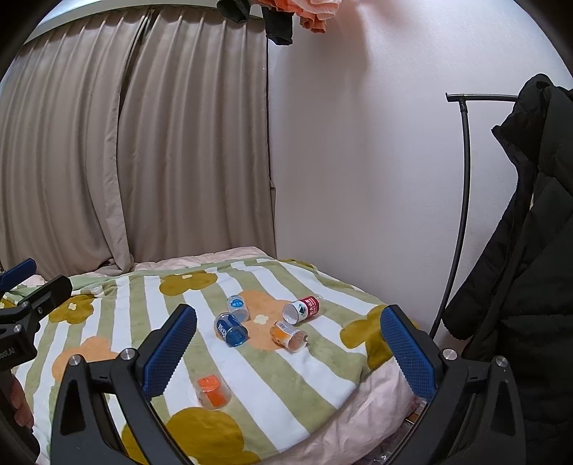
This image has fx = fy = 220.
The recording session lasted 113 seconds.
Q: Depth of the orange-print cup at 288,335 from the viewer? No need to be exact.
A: 455 millimeters, roughly.
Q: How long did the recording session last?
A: 113 seconds.
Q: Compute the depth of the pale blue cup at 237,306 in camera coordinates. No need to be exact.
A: 591 millimeters, roughly.
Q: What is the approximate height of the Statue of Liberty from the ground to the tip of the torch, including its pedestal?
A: The Statue of Liberty is approximately 93 metres tall, including its pedestal.
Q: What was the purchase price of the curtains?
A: The purchase price of the curtains cannot be determined from the photo.
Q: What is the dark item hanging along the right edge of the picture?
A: It is a black padded coat.
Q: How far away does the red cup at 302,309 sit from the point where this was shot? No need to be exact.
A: Maybe 561 millimeters.
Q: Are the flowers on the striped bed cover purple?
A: No, the flowers on the bed cover are mustard yellow and pale orange.
